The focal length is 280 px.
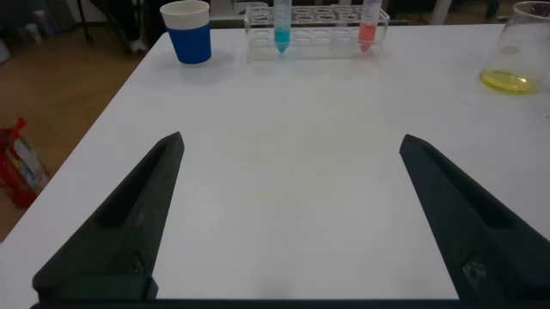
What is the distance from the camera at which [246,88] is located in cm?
43.1

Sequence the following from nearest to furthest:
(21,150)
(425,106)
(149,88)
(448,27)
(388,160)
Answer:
(388,160) → (425,106) → (149,88) → (448,27) → (21,150)

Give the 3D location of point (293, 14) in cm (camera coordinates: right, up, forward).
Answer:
(4.1, 24.5, 48.6)

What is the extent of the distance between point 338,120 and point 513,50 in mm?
259

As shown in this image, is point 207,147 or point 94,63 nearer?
point 207,147

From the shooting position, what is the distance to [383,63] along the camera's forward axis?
48.6 cm

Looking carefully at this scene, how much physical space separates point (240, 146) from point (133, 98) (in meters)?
0.204

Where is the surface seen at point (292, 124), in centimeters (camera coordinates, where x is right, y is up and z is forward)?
(2.9, 3.8, 36.3)

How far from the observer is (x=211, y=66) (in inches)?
19.12

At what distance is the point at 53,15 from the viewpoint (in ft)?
8.336

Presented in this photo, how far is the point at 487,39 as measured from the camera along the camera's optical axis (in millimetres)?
553

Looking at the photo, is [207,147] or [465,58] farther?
[465,58]

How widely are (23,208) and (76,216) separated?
1192 millimetres

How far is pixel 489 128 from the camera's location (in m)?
0.351

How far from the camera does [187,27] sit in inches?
17.10

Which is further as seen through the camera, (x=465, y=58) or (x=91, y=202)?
(x=465, y=58)

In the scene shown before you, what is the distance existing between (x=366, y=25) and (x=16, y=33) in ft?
11.215

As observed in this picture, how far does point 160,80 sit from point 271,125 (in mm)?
222

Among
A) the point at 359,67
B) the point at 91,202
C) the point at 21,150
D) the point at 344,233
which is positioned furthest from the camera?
the point at 21,150

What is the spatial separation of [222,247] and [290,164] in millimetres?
119

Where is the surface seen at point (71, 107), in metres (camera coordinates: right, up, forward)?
(-1.223, 0.283, 1.694)

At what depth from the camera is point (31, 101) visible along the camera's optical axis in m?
1.755

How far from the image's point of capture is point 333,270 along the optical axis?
225mm
